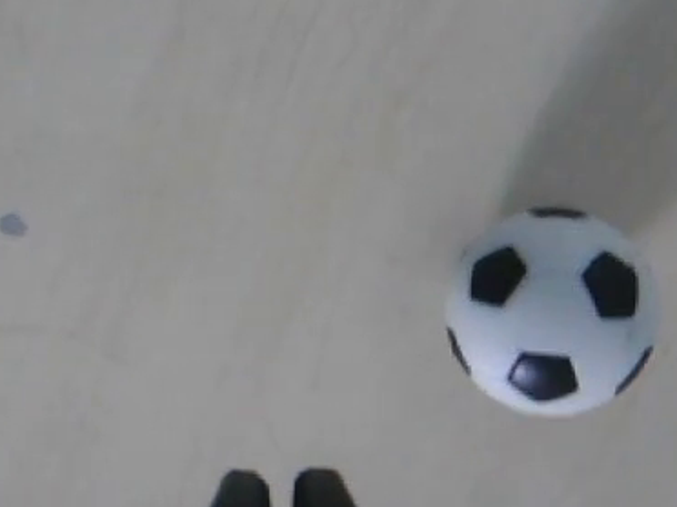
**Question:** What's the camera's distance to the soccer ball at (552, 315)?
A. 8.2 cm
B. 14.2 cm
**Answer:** B

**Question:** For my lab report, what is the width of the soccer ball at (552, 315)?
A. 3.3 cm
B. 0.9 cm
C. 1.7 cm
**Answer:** A

